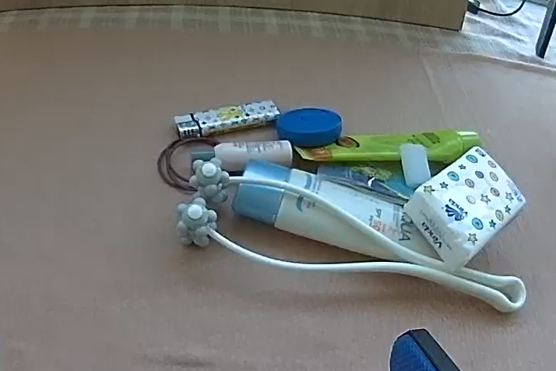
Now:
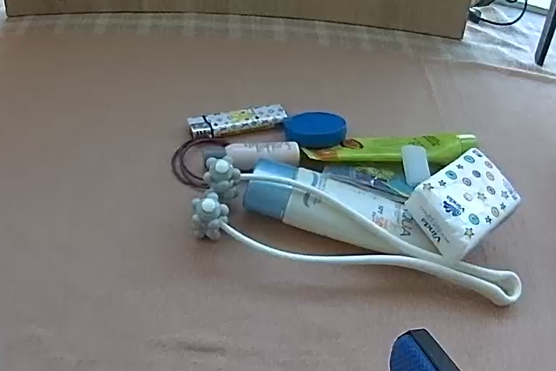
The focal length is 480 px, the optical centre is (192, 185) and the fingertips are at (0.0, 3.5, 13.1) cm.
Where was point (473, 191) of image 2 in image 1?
[476, 193]
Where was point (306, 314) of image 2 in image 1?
[301, 325]
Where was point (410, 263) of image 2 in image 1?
[411, 270]
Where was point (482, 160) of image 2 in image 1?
[485, 159]
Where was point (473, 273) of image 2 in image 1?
[477, 279]
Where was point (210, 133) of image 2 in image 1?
[198, 132]
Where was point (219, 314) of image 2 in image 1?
[209, 326]
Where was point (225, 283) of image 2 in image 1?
[215, 293]
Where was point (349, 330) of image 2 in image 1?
[346, 341]
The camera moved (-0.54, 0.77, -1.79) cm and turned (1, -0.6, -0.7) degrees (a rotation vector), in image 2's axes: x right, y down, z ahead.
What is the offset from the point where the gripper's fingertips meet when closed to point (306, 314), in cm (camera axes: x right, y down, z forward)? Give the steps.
In image 1: (301, 325)
Lens distortion: small
Without the rotation = (301, 325) rotated by (-1, 0.6, 0.7) degrees = (305, 336)
Parallax in y = 336 − 314 = 22 px
Pixels from centre = 336 − 185 = 151 px
Depth = (focal length × move down − pixels from centre × move ahead) ÷ parallax = (480 × 0.77 − 151 × (-1.79)) ÷ 22 = (369.6 − (-270.29)) ÷ 22 = 639.89 ÷ 22 = 29.1 cm
Right of the camera ≈ 7.2 cm
Down from the camera ≈ 8.2 cm
Offset = (right, down, depth) − fingertips = (7.2, 8.2, 29.1) − (0.0, 3.5, 13.1) = (7.2, 4.7, 16.0) cm
Between the fingers? no
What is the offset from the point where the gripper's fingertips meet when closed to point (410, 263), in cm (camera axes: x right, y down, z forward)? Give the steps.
In image 1: (411, 270)
Lens distortion: large, but it mostly cancels out here
Without the rotation = (411, 270) rotated by (-1, 0.6, 0.7) degrees = (417, 282)
Parallax in y = 282 − 263 = 19 px
Pixels from centre = 282 − 185 = 97 px
Depth = (focal length × move down − pixels from centre × move ahead) ÷ parallax = (480 × 0.77 − 97 × (-1.79)) ÷ 19 = (369.6 − (-173.63)) ÷ 19 = 543.23 ÷ 19 = 28.6 cm
Right of the camera ≈ 14.2 cm
Down from the camera ≈ 5.0 cm
Offset = (right, down, depth) − fingertips = (14.2, 5.0, 28.6) − (0.0, 3.5, 13.1) = (14.2, 1.5, 15.5) cm
Between the fingers? no
